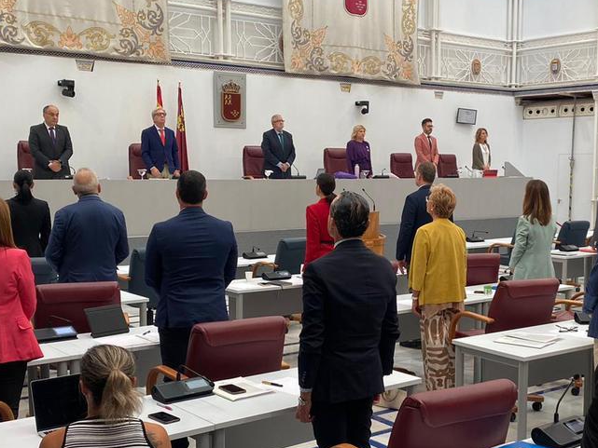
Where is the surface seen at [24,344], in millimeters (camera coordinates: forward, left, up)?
(4134, 1311, -583)

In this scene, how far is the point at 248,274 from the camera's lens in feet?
28.8

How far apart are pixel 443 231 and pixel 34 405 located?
2.86 m

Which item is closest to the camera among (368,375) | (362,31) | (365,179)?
(368,375)

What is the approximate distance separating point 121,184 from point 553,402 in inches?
260

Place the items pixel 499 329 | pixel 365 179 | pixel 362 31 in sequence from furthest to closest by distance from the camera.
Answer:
1. pixel 362 31
2. pixel 365 179
3. pixel 499 329

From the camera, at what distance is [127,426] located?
269cm

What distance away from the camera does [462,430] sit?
291cm

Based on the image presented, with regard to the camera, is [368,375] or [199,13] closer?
[368,375]

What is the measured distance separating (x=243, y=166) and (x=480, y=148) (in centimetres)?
425

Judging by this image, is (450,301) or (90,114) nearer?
(450,301)

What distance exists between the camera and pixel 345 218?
3.38 m

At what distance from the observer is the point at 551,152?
17.9 meters

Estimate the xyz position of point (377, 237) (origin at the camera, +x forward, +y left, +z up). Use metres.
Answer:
(6.58, -0.63, -0.10)

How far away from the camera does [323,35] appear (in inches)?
585

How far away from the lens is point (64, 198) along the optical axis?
411 inches

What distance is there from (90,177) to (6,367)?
2.19 metres

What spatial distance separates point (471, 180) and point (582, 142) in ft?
16.1

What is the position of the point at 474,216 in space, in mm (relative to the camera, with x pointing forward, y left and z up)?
(13826, -2967, 130)

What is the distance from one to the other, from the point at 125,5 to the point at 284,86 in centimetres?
303

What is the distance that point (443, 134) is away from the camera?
16919 mm

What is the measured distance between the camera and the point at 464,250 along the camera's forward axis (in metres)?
5.44
